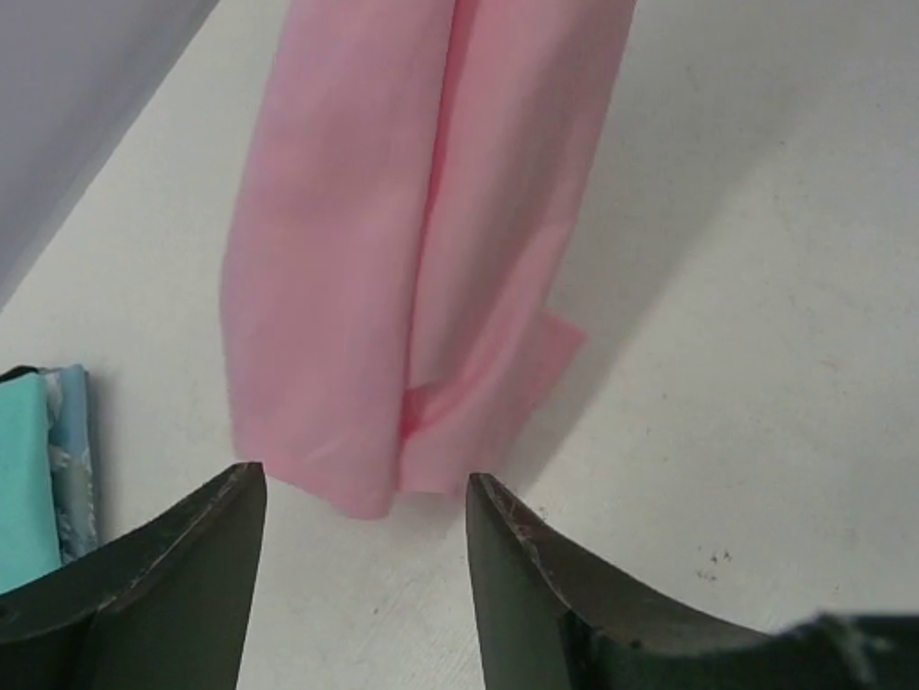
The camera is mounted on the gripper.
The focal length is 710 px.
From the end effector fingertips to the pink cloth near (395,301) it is twenty centimetres.
